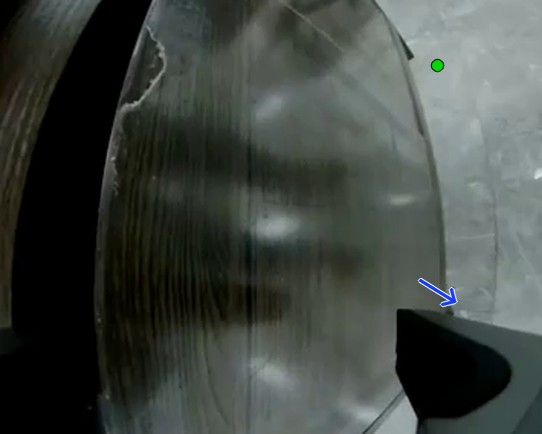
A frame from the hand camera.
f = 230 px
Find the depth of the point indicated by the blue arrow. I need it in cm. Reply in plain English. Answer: About 48.3 centimeters from the camera.
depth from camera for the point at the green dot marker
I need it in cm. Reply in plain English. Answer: 53.6 centimeters, roughly.
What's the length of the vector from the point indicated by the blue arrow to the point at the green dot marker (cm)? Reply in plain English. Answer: 67.3 centimeters or so.
